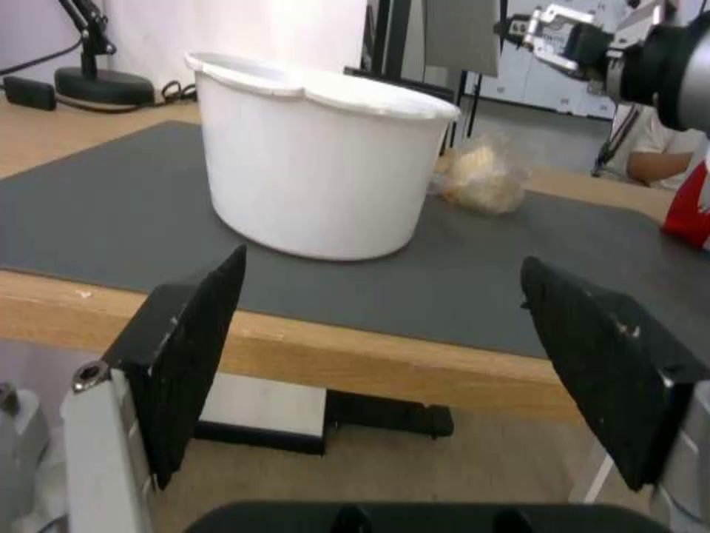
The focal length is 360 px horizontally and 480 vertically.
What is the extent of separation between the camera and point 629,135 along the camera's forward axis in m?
1.967

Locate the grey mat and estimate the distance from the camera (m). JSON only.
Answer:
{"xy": [89, 200], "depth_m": 0.298}

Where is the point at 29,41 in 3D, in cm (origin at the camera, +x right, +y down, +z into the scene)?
(-67.0, -34.7, 73.2)

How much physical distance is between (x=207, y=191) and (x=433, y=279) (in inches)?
9.05

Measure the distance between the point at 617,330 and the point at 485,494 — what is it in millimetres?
1239

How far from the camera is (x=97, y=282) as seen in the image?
0.222 m

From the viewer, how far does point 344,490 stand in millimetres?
1081

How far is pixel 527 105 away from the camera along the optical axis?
9.393 feet

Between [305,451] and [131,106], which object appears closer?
[131,106]

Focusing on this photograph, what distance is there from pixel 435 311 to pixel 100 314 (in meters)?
0.213

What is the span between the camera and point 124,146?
1.379ft

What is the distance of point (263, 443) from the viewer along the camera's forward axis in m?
1.139

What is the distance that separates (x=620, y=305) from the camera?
0.094 metres

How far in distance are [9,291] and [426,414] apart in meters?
1.268

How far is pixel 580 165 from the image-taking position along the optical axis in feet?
10.311

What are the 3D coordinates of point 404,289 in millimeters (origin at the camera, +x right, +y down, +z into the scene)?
(37, 12, 274)

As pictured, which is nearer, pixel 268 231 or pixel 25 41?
pixel 268 231
